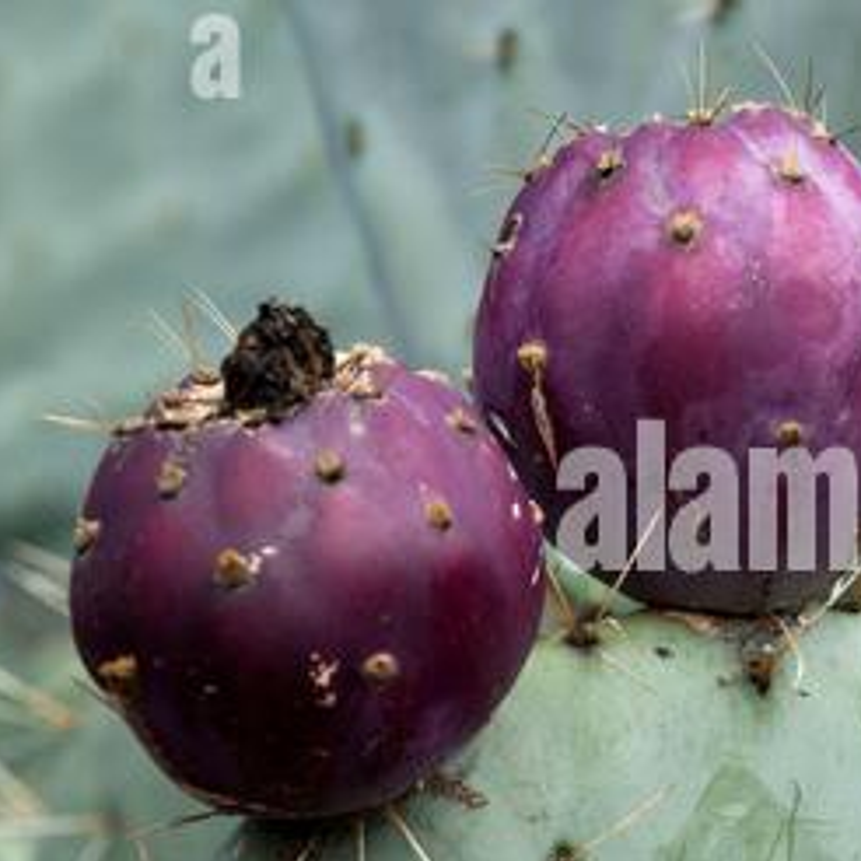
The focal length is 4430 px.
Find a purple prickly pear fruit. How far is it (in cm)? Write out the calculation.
Position in the image: (306, 575)
Endpoints: (274, 817), (327, 337)
Size in pixels = √((327 - 274)² + (817 - 337)²) = 483 px
Real size ≈ 5.9 cm
Depth = focal length · real size / size in pixels = 4430 · 5.9 / 483 = 54.1 cm
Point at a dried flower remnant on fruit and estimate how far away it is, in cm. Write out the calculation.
Position in the image: (278, 362)
Endpoints: (229, 407), (316, 323)
Size in pixels = √((316 - 229)² + (407 - 323)²) = 121 px
Real size ≈ 1.5 cm
Depth = focal length · real size / size in pixels = 4430 · 1.5 / 121 = 54.9 cm
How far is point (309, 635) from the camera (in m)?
0.538
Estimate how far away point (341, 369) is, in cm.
55.2
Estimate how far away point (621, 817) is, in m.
0.578
